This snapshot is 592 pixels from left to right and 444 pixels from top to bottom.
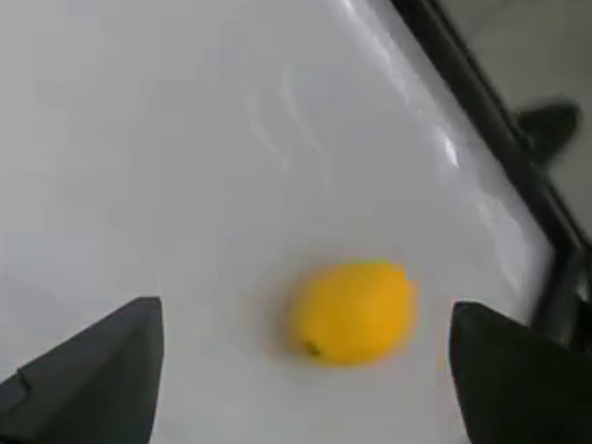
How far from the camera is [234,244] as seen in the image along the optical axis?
1.004 feet

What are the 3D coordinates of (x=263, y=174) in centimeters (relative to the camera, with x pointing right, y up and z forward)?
(-1.7, 2.5, 32.4)

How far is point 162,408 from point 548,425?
0.707 feet

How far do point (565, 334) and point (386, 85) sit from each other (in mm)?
234

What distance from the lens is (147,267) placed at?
0.273 m

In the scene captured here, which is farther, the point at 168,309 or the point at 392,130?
the point at 392,130

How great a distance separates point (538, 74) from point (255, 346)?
233.5cm

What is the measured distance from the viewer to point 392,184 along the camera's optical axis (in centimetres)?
39.0

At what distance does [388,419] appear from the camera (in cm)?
35.9

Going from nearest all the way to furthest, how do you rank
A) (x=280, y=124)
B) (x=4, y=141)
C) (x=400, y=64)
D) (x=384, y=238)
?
(x=4, y=141) < (x=280, y=124) < (x=384, y=238) < (x=400, y=64)

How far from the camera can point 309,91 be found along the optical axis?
35.5cm

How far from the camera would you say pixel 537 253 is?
490mm

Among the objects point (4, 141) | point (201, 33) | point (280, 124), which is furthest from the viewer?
point (280, 124)

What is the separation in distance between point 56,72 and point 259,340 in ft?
0.512

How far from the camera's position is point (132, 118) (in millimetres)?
278

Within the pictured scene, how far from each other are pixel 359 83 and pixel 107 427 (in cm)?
33.5

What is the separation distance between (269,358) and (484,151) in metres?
0.245

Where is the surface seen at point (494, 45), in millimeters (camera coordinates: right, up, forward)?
(686, 613, 2204)

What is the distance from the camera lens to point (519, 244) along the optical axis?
47.5cm

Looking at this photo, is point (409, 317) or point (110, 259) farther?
point (409, 317)

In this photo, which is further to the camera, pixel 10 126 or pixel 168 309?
pixel 168 309

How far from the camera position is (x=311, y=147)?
0.350 meters

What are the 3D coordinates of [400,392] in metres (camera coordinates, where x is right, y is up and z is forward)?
(0.060, -0.099, 0.369)
